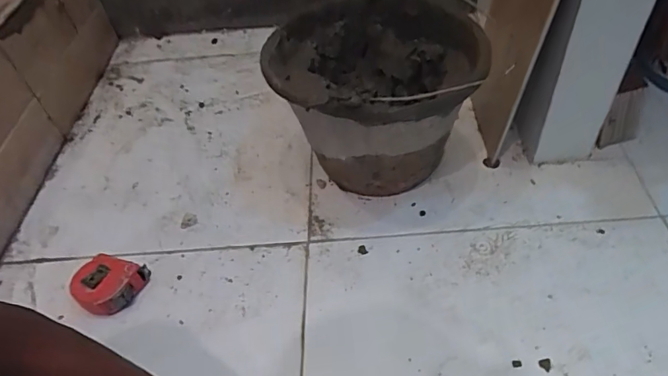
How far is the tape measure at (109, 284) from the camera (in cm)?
59.6
